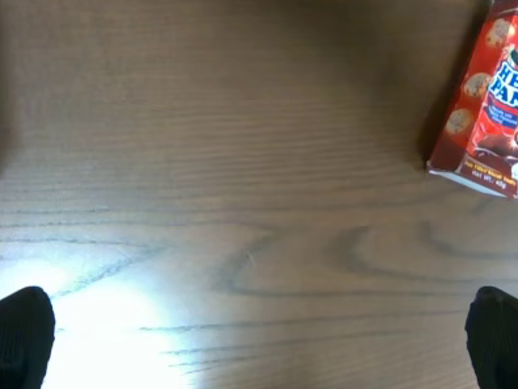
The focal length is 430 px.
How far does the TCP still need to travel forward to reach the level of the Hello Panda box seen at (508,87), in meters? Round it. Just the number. 0.24
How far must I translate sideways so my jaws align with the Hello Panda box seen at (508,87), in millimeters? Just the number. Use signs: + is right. +185
